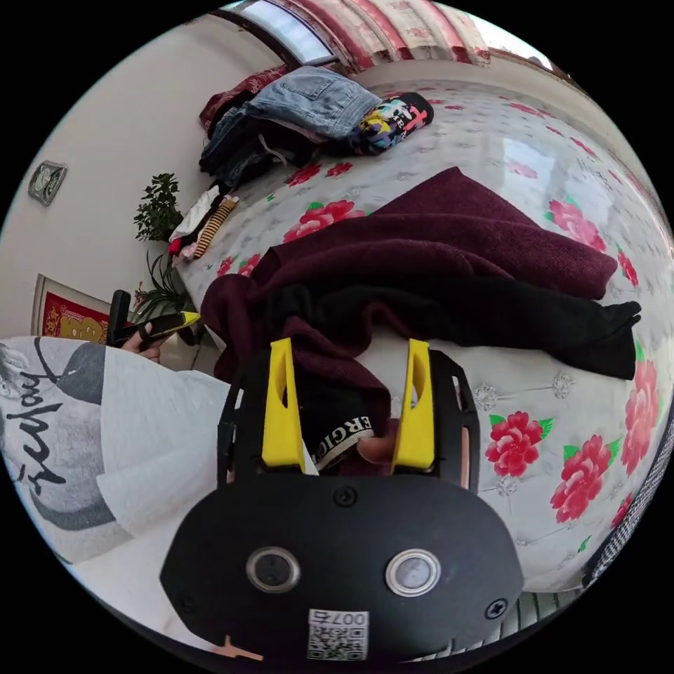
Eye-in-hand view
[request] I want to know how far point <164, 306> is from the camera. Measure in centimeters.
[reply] 138.1 cm
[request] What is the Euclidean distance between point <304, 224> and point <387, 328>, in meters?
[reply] 0.406 m
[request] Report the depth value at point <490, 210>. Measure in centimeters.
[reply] 27.9 cm
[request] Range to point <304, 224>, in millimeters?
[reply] 495 mm
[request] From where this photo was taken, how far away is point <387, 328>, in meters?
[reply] 0.306 m
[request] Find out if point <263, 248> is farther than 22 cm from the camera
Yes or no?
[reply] Yes
